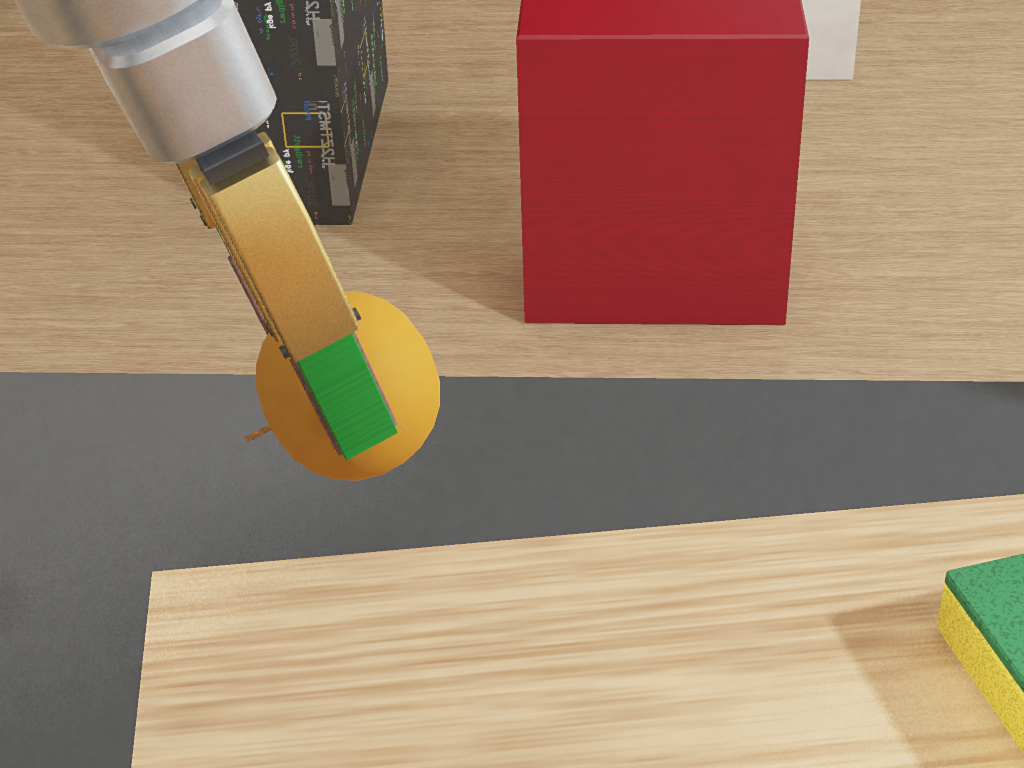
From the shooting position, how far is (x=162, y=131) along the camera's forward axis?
501 millimetres

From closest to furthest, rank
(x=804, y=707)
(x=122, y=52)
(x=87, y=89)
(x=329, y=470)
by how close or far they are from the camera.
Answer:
(x=122, y=52) < (x=329, y=470) < (x=804, y=707) < (x=87, y=89)

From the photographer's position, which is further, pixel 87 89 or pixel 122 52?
pixel 87 89

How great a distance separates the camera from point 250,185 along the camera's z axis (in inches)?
19.91

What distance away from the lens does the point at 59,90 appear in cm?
303.6

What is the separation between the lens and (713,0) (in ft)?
7.20

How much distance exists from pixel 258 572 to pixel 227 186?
290 mm

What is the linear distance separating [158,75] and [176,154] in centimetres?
2.7

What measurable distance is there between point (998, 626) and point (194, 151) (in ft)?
1.22

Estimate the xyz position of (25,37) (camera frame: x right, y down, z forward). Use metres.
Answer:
(-0.939, -0.668, 3.224)

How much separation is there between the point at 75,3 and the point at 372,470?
0.678 ft

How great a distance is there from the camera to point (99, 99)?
3002mm

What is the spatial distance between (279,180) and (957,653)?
36.3cm

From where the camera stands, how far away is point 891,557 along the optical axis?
75.0cm

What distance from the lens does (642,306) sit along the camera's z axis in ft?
7.74

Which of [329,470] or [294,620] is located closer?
[329,470]

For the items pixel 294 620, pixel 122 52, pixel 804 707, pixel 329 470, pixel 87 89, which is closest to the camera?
pixel 122 52

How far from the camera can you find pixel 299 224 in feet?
1.68

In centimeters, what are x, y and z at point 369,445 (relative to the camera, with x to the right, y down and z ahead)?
(-5.0, 2.2, 58.7)

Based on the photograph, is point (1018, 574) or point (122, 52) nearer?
point (122, 52)

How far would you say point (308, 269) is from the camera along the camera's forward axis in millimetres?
522

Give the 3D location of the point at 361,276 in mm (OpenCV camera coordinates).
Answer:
(-226, -161, 2504)
